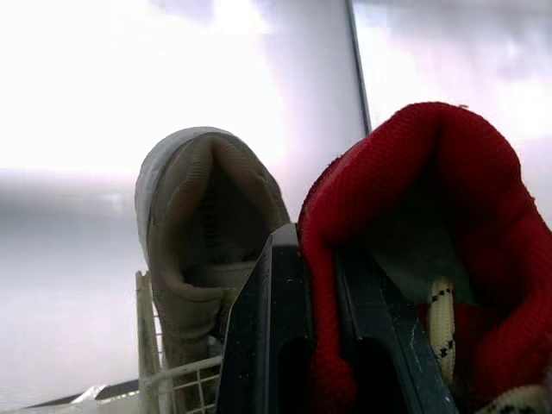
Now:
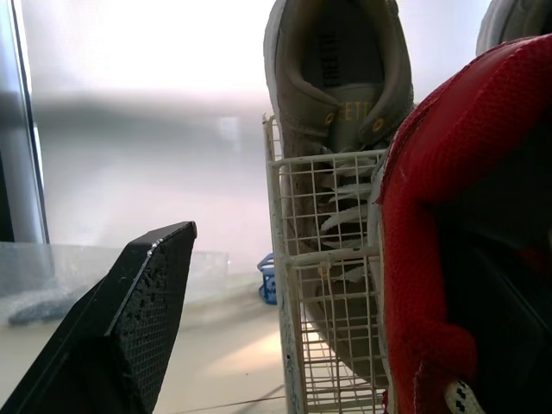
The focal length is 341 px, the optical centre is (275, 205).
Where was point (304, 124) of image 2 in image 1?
[185, 328]
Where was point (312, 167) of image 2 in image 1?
[198, 376]
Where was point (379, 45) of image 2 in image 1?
[262, 226]
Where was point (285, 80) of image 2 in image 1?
[160, 280]
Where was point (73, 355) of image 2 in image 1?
on the gripper
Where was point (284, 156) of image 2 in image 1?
[163, 357]
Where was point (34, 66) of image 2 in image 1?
out of view
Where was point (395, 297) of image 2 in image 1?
on the gripper
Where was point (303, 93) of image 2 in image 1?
[182, 295]
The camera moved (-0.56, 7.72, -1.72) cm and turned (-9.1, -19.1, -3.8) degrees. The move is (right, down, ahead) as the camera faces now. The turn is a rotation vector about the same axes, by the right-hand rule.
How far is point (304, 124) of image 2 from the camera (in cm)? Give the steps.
Same point in image 1: (185, 328)
Lens distortion: small
Corrected for the turn = (185, 328) rotated by (9.1, 19.1, 3.8) degrees = (297, 264)
Parallax in y = 264 − 124 = 140 px
Pixels from centre = 264 − 205 = 59 px
Depth = (focal length × move down − pixels from centre × move ahead) / parallax = (341 × 7.72 − 59 × (-1.72)) / 140 = (2632.52 − (-101.48)) / 140 = 2734 / 140 = 19.5 cm
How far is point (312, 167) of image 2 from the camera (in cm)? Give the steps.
Same point in image 1: (198, 376)
Lens distortion: small
Corrected for the turn = (198, 376) rotated by (9.1, 19.1, 3.8) degrees = (306, 308)
Parallax in y = 308 − 167 = 141 px
Pixels from centre = 308 − 205 = 103 px
Depth = (focal length × move down − pixels from centre × move ahead) / parallax = (341 × 7.72 − 103 × (-1.72)) / 141 = (2632.52 − (-177.16)) / 141 = 2809.68 / 141 = 19.9 cm
